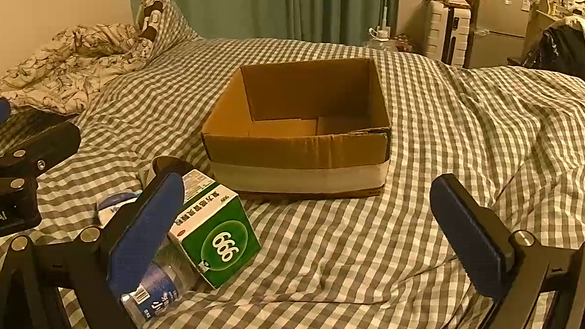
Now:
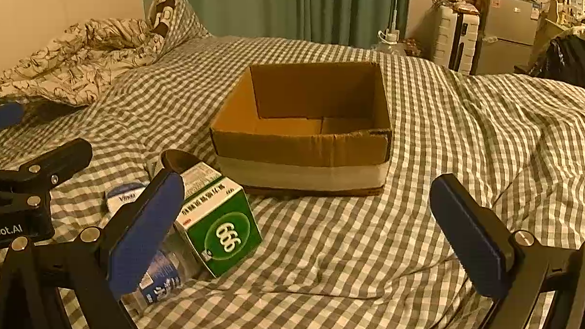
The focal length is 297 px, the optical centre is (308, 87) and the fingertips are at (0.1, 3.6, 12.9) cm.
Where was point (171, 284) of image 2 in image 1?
[169, 298]
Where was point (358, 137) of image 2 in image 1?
[356, 136]
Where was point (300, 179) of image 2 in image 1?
[297, 182]
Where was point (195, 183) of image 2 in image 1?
[188, 192]
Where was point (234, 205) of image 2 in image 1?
[230, 212]
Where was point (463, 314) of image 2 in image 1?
[473, 314]
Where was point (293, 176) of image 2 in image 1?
[290, 179]
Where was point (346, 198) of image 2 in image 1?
[346, 200]
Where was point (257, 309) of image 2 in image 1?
[260, 320]
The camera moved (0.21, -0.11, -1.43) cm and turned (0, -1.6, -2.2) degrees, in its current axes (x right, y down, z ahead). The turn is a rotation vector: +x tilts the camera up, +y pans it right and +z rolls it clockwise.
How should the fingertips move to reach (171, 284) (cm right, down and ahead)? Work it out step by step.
In image 1: (169, 298)
Lens distortion: too large to triangulate
Estimated depth ≈ 22.6 cm
Right of the camera ≈ -13.8 cm
Down from the camera ≈ 19.9 cm
Offset = (right, down, depth) - fingertips = (-13.8, 19.9, 22.6) - (0.1, 3.6, 12.9) = (-13.9, 16.3, 9.7) cm
Between the fingers? no
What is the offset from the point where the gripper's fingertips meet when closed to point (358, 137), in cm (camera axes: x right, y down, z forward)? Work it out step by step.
In image 1: (356, 136)
Lens distortion: small
With the camera's turn undone = (356, 136) rotated by (0, 1.6, 2.2) degrees = (363, 138)
Disparity in x = 363 - 358 = 5 px, too small to triangulate
Estimated depth ≈ 31.6 cm
Right of the camera = (x - centre x) × depth / focal length = (358 - 308) × 31.6 / 297 = 5.3 cm
Down from the camera = (y - centre y) × depth / focal length = (137 - 87) × 31.6 / 297 = 5.3 cm
Offset = (right, down, depth) - fingertips = (5.3, 5.3, 31.6) - (0.1, 3.6, 12.9) = (5.2, 1.7, 18.7) cm
Between the fingers? no
